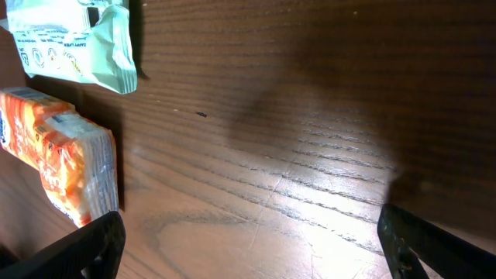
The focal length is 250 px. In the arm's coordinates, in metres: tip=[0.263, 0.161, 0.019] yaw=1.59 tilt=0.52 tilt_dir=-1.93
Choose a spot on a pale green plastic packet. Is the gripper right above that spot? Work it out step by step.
Pale green plastic packet: at (74, 49)
Going straight down, the gripper lands at: (278, 194)
Error right in the picture: about -0.108 m
Error up in the picture: about 0.070 m
Picture right, in the arm's axes = (cos(yaw), sin(yaw)) = (cos(1.59), sin(1.59)) = (-0.019, 1.000)
Picture up, in the arm's axes = (-sin(yaw), cos(yaw)) = (-1.000, -0.019)
Move = error right * picture right + error up * picture up = -0.108 * (-0.019, 1.000) + 0.070 * (-1.000, -0.019) = (-0.068, -0.109) m
New position = tip + move = (0.263, 0.161) + (-0.068, -0.109) = (0.195, 0.052) m
Distance to move = sqrt((-0.068)^2 + (-0.109)^2) = 0.128 m
Lined up (within 0.02 m)? 0.128 >= 0.02, so no
